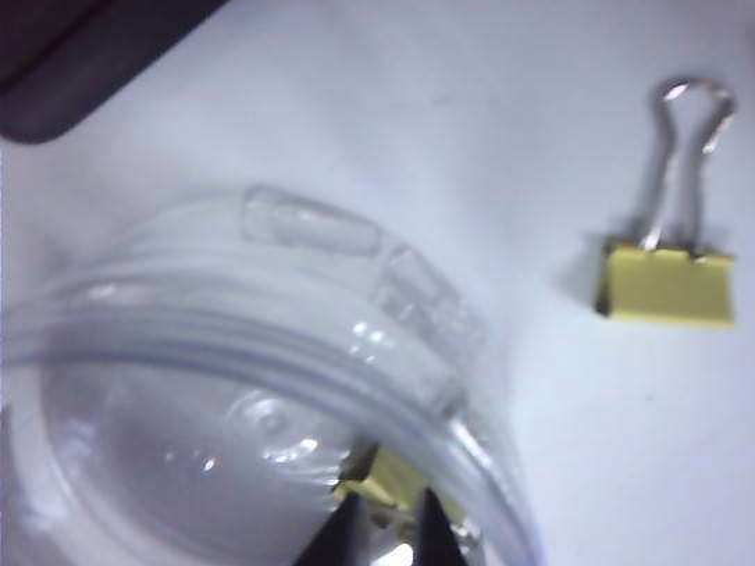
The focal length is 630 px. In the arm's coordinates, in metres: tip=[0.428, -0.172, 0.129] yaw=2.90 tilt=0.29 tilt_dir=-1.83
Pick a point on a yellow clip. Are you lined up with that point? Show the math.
Yellow clip: at (378, 480)
Going straight down, the gripper lands at: (413, 392)
Error right in the picture ≈ -0.008 m
Error up in the picture ≈ -0.019 m
Picture right, in the arm's axes = (cos(yaw), sin(yaw)) = (cos(2.90), sin(2.90)) = (-0.971, 0.239)
Picture up, in the arm's axes = (-sin(yaw), cos(yaw)) = (-0.239, -0.971)
Move = error right × picture right + error up × picture up = -0.008 × (-0.971, 0.239) + (-0.019) × (-0.239, -0.971) = (0.012, 0.017) m
Target = tip + move = (0.428, -0.172) + (0.012, 0.017) = (0.440, -0.155) m
Distance to move = √(0.012² + 0.017²) = 0.021 m
Lined up (within 0.02 m)? 0.021 ≥ 0.02, so no
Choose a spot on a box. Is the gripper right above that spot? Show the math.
Box: at (280, 341)
Going straight down, the gripper lands at: (413, 392)
Error right in the picture ≈ -0.028 m
Error up in the picture ≈ 0.012 m
Picture right, in the arm's axes = (cos(yaw), sin(yaw)) = (cos(2.90), sin(2.90)) = (-0.971, 0.239)
Picture up, in the arm's axes = (-sin(yaw), cos(yaw)) = (-0.239, -0.971)
Move = error right × picture right + error up × picture up = -0.028 × (-0.971, 0.239) + 0.012 × (-0.239, -0.971) = (0.024, -0.018) m
Target = tip + move = (0.428, -0.172) + (0.024, -0.018) = (0.452, -0.190) m
Distance to move = √(0.024² + (-0.018)²) = 0.030 m
Lined up (within 0.02 m)? 0.030 ≥ 0.02, so no
